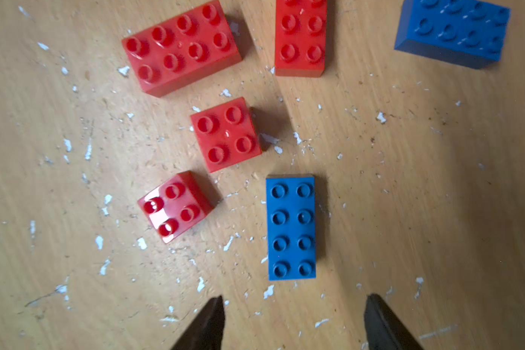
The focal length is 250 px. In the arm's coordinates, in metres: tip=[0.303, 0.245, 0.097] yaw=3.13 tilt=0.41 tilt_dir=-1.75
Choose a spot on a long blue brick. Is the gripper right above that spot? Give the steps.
Long blue brick: at (453, 28)
Going straight down, the gripper lands at: (281, 245)
Error right in the image: about 0.103 m
Error up in the image: about 0.126 m
Image right, in the arm's axes = (cos(yaw), sin(yaw)) = (cos(3.13), sin(3.13)) = (-1.000, 0.012)
Image up, in the arm's axes = (-sin(yaw), cos(yaw)) = (-0.012, -1.000)
Move = error right * image right + error up * image up = 0.103 * (-1.000, 0.012) + 0.126 * (-0.012, -1.000) = (-0.105, -0.125) m
Target = tip + move = (0.303, 0.245) + (-0.105, -0.125) = (0.198, 0.120) m
Length of the move = sqrt((-0.105)^2 + (-0.125)^2) = 0.163 m
Lined up (within 0.02 m)? 0.163 >= 0.02, so no
